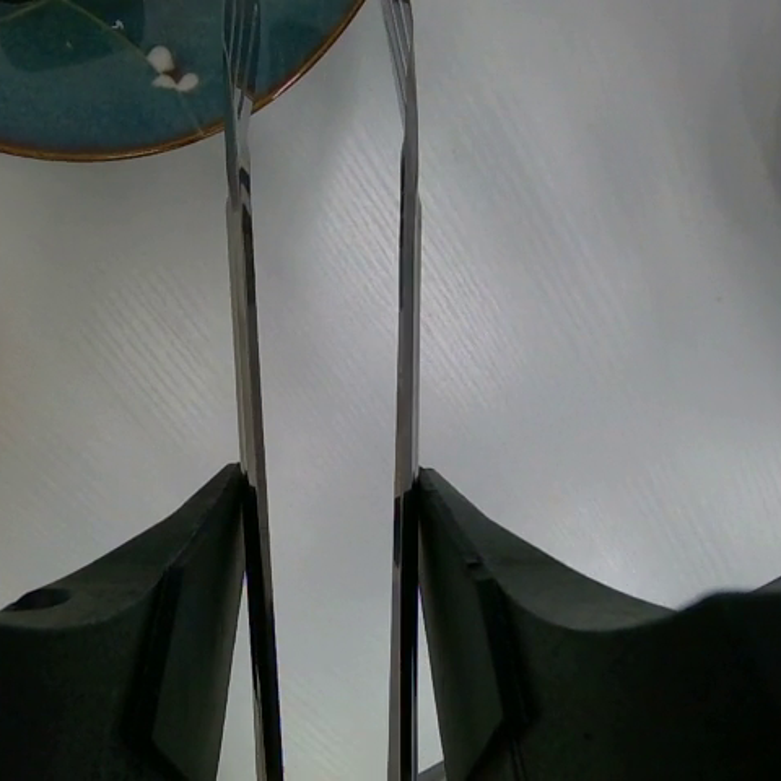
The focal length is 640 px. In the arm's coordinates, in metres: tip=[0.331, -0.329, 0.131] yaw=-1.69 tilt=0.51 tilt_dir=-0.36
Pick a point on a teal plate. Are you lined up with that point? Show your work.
Teal plate: pixel (56, 80)
Going straight down, the gripper lands at: (298, 339)
Error right in the image ≈ -0.077 m
Error up in the image ≈ 0.093 m
Image right, in the arm's axes = (cos(yaw), sin(yaw)) = (cos(-1.69), sin(-1.69)) = (-0.119, -0.993)
Image up, in the arm's axes = (-sin(yaw), cos(yaw)) = (0.993, -0.119)
Move = error right * image right + error up * image up = -0.077 * (-0.119, -0.993) + 0.093 * (0.993, -0.119) = (0.102, 0.065) m
Goal = tip + move = (0.331, -0.329) + (0.102, 0.065) = (0.433, -0.264) m
Length of the move = sqrt(0.102^2 + 0.065^2) = 0.121 m
Lined up (within 0.02 m)? 0.121 >= 0.02, so no
